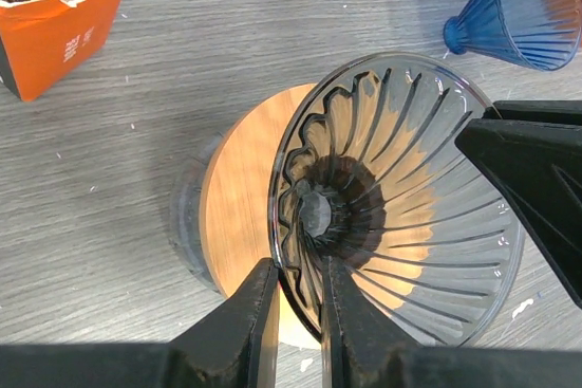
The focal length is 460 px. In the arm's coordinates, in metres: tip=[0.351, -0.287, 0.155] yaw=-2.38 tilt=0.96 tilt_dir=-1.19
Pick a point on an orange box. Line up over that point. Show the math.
Orange box: pixel (33, 38)
Where the gripper would land: (203, 248)
Gap right in the picture ~ -0.075 m
Gap up in the picture ~ 0.077 m
Picture right, in the arm's axes = (cos(yaw), sin(yaw)) = (cos(-2.38), sin(-2.38)) = (-0.724, -0.690)
Picture up, in the arm's axes = (-sin(yaw), cos(yaw)) = (0.690, -0.724)
Move = gap right * picture right + gap up * picture up = -0.075 * (-0.724, -0.690) + 0.077 * (0.690, -0.724) = (0.107, -0.004) m
New position = tip + move = (0.351, -0.287) + (0.107, -0.004) = (0.458, -0.291) m
Distance to move = sqrt(0.107**2 + (-0.004)**2) = 0.107 m
Lined up before the move (within 0.02 m)? 0.107 >= 0.02, so no
